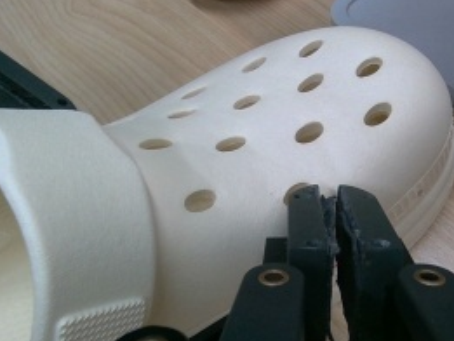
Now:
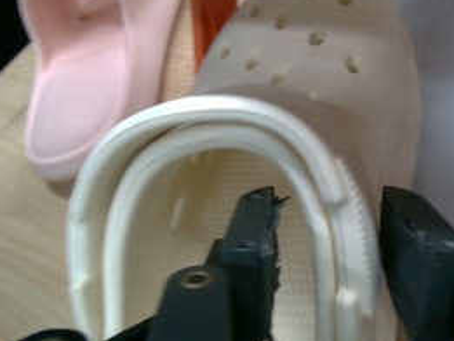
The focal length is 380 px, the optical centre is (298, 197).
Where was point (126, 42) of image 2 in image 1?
out of view
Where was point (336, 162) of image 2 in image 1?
moved
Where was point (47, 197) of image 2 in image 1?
[189, 7]
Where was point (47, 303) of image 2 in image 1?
[171, 87]
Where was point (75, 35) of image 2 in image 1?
out of view
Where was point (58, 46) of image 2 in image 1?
out of view
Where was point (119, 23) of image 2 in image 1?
out of view
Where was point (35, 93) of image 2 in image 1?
out of view
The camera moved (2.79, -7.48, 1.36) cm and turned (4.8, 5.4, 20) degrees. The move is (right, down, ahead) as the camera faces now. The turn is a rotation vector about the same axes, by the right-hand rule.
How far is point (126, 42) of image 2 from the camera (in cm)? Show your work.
In image 1: out of view, so can't triangulate
Estimated depth: about 26.4 cm
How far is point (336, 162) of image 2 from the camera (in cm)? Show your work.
In image 1: it moved, so can't triangulate
Estimated depth: about 7.9 cm
